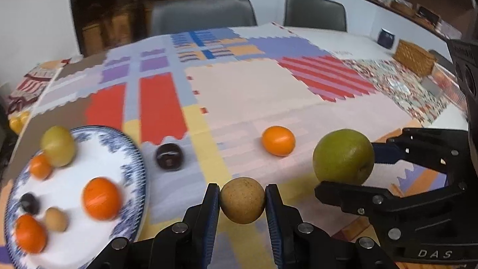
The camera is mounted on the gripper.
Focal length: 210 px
nearer of the small round brown fruit at (x=241, y=194) and the wicker basket at (x=407, y=52):
small round brown fruit
estimated depth of the orange at (x=278, y=140) (cm):
21.0
Distance (the orange at (x=278, y=140), the wicker basket at (x=407, y=52)) (cm):
79.4
the small round brown fruit at (x=241, y=194) grip opening (cm):
2.5
the orange at (x=278, y=140) width (cm):
3.7
